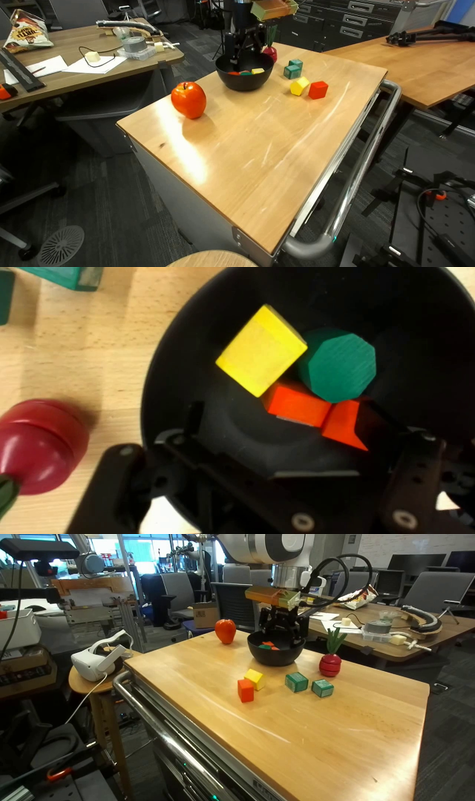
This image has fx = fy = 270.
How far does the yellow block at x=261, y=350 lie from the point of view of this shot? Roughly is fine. about 14 cm
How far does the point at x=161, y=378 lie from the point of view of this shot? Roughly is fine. about 13 cm
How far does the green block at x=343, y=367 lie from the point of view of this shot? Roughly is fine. about 15 cm
